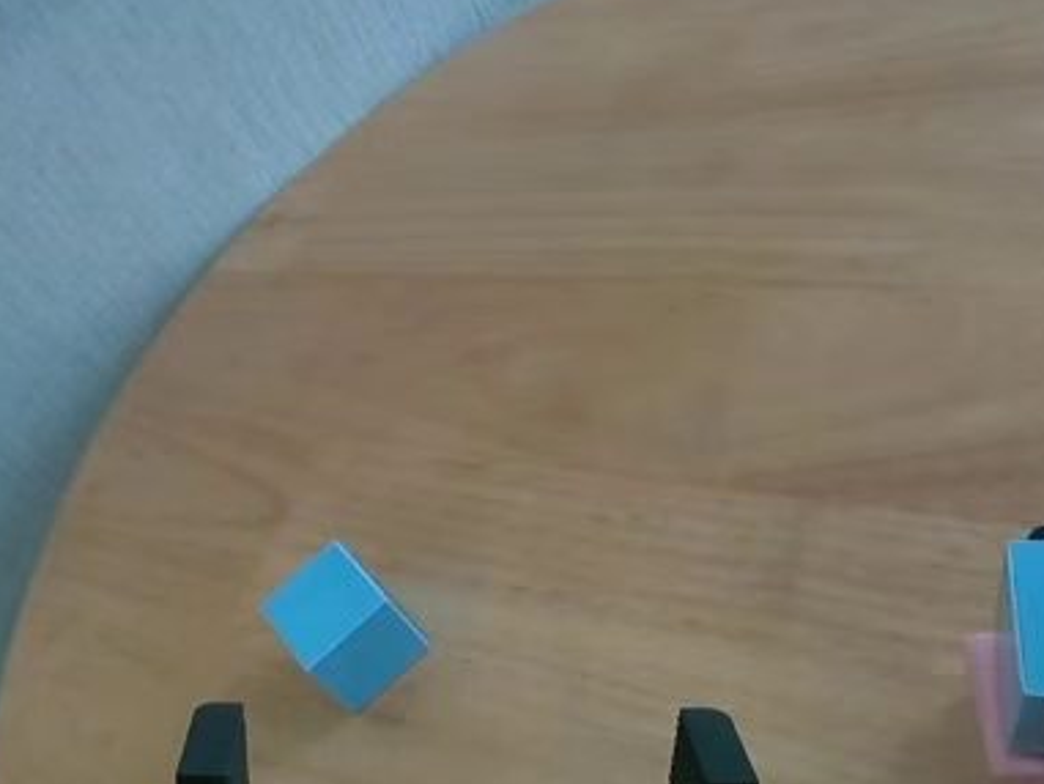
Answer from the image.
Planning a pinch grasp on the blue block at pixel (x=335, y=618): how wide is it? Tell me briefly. Looks like 3.0 centimeters.
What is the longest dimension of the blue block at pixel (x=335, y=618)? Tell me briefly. I'd put the blue block at pixel (x=335, y=618) at 4.3 centimeters.
